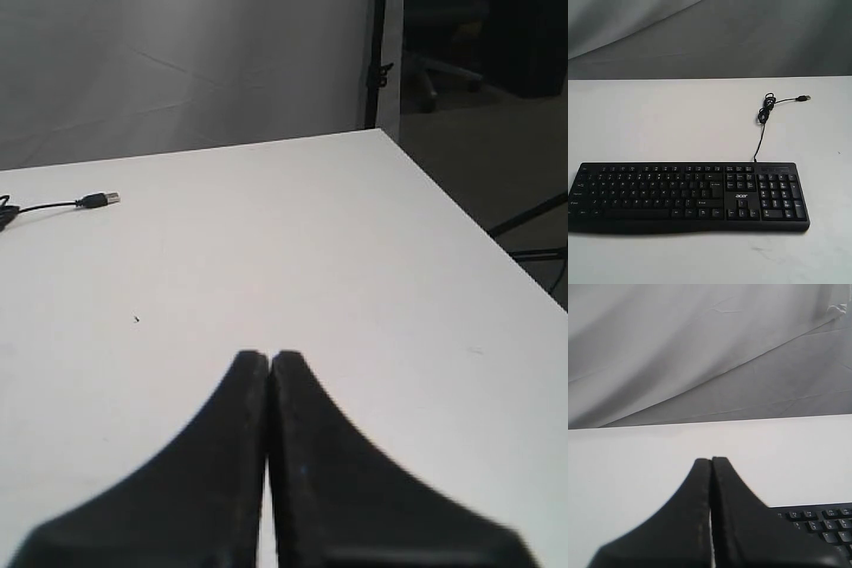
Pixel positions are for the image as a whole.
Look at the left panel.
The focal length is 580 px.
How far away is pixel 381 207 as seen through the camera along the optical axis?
52.5 cm

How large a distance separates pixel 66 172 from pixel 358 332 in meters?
0.376

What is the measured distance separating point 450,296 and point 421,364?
7.4 cm

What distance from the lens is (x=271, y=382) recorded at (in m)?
0.101

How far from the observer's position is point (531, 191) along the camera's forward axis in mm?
2064

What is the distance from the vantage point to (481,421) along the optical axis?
12.97 inches

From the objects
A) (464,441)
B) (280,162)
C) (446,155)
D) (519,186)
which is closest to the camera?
(464,441)

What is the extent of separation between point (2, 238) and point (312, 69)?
71.8 cm

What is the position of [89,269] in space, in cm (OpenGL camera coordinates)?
(-15.3, 1.2, -45.3)

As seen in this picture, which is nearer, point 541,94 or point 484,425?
point 484,425

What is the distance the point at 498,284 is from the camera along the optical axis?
1.407ft

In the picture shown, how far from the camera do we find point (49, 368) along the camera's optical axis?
1.203 feet

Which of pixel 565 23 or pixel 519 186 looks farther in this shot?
pixel 565 23

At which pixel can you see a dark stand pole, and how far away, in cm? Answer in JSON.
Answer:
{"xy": [375, 62], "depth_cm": 104.7}

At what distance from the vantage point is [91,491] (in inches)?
11.70

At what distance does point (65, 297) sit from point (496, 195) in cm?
187.5

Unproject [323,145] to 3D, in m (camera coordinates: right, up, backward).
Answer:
(0.044, 0.155, -0.645)

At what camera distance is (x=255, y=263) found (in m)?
0.458
